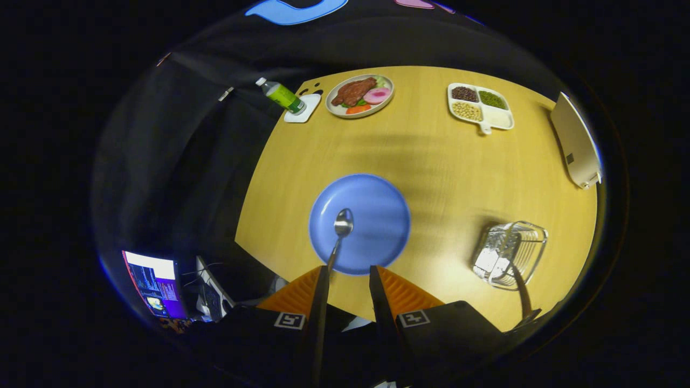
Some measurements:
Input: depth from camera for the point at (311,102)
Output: Approximately 521 mm.
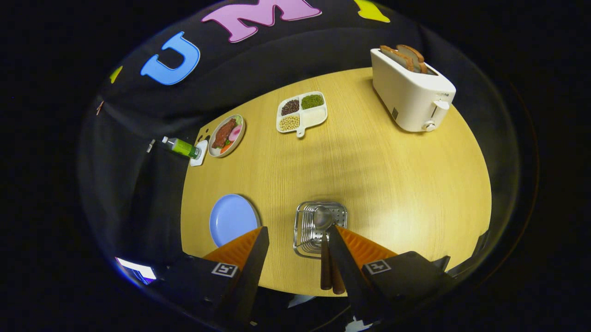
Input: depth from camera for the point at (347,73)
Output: Approximately 420 mm.
